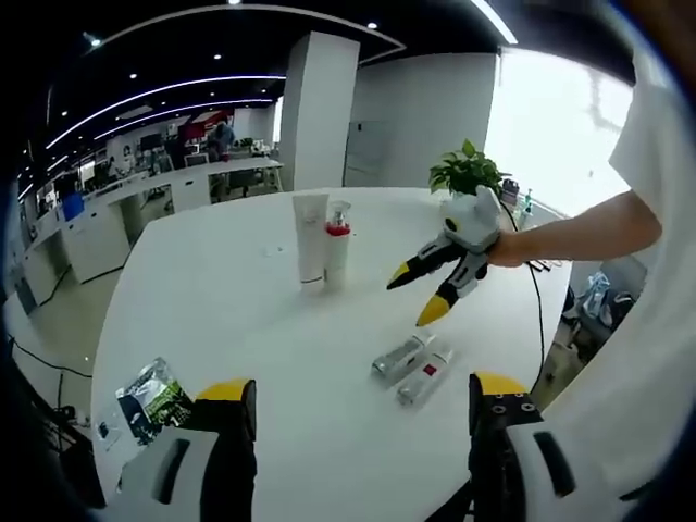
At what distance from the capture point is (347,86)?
2094 mm

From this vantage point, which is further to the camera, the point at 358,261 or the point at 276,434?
the point at 358,261

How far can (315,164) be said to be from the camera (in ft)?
8.365

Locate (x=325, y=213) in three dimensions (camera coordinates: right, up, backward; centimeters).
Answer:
(-5.4, 10.1, -36.4)

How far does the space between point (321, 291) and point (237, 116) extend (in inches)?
252.58

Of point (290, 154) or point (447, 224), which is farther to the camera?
point (290, 154)

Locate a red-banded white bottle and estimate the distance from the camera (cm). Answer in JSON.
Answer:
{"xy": [337, 245], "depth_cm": 39.0}

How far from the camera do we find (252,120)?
453.5 centimetres

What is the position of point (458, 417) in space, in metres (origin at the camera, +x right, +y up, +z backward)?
(0.131, -0.186, -0.241)

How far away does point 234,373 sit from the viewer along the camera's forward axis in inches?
10.28

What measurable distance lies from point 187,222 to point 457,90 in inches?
111.53

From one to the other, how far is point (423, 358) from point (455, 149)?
2.590 meters

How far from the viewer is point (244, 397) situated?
0.083 meters

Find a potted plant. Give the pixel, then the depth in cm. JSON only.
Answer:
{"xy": [468, 174], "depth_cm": 84.2}

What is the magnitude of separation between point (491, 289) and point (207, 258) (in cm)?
71.5

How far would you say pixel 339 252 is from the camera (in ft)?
1.310

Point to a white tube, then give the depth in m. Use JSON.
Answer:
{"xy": [310, 239], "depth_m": 0.365}

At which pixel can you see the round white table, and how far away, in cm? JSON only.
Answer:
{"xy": [218, 315], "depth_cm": 34.3}

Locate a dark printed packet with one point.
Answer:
(152, 392)

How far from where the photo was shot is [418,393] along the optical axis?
24.9 centimetres

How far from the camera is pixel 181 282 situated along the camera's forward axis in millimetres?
396

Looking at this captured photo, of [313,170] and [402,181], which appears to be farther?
[402,181]
